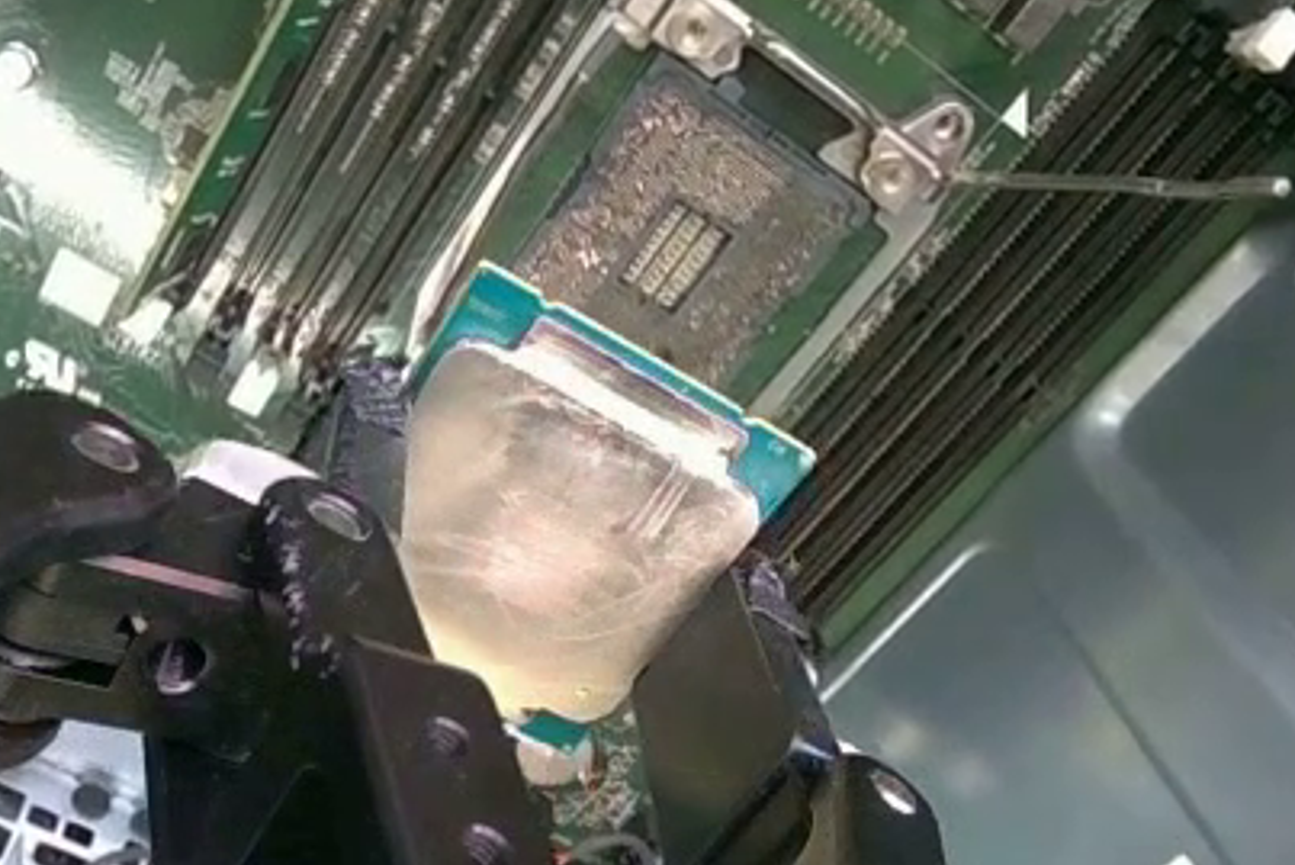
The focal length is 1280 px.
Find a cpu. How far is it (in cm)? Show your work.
Pixel: (567, 487)
Edge pixels: (409, 422), (693, 605)
Apparent size = √((693 - 409)² + (605 - 422)²) = 338 px
True size ≈ 4.1 cm
Distance = focal length · true size / apparent size = 1280 · 4.1 / 338 = 15.5 cm
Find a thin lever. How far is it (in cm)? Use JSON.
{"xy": [1113, 184], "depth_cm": 23.8}
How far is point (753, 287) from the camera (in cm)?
24.8
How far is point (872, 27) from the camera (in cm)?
22.4
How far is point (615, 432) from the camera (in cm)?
14.0
